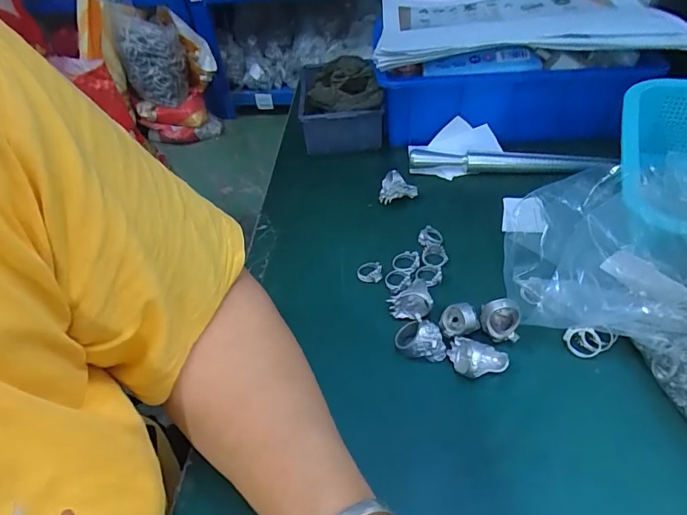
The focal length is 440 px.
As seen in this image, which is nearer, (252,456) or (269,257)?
(252,456)

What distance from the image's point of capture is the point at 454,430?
282mm

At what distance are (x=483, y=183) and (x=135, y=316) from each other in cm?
37.9

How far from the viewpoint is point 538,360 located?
0.317m

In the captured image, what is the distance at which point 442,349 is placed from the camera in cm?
31.6

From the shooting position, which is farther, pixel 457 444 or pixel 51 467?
pixel 457 444

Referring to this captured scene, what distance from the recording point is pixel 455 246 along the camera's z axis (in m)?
0.398

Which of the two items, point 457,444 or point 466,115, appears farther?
point 466,115

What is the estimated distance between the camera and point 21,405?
0.464ft

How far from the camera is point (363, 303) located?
36.3cm

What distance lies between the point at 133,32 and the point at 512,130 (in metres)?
2.514

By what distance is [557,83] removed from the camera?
0.454 metres

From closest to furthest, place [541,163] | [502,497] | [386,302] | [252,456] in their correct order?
[252,456]
[502,497]
[386,302]
[541,163]

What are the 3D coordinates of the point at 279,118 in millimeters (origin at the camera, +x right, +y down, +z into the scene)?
(-330, -716, 2266)

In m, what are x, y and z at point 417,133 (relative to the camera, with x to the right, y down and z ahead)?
(0.083, -0.140, 0.498)

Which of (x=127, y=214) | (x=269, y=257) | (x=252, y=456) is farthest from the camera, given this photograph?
(x=269, y=257)

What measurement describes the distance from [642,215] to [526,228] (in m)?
0.101

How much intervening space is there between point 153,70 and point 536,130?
248.5 centimetres

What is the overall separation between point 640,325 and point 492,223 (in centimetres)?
15.6

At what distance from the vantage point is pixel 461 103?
46.8 centimetres

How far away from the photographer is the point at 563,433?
0.912 feet

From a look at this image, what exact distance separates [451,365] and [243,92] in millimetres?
2653

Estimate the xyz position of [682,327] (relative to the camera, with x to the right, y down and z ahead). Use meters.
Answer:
(0.211, 0.044, 0.274)
